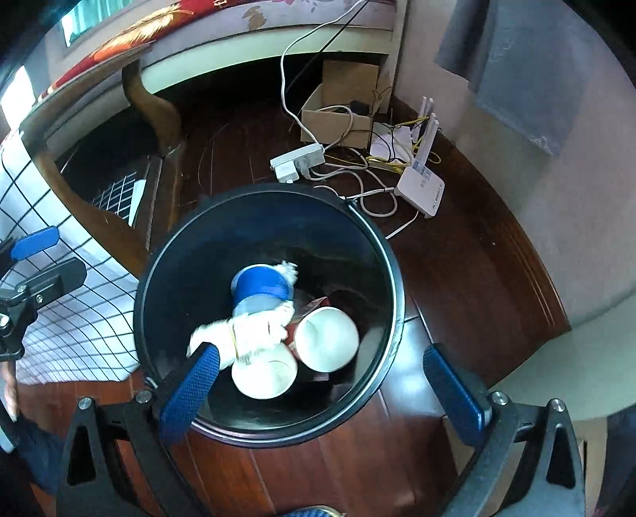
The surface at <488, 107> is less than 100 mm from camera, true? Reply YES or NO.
NO

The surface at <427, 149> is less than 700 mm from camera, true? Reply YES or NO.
YES

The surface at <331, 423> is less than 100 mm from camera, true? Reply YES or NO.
NO

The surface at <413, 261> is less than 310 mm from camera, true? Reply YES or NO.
NO

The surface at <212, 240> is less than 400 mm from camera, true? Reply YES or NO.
YES

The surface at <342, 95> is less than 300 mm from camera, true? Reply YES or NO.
NO

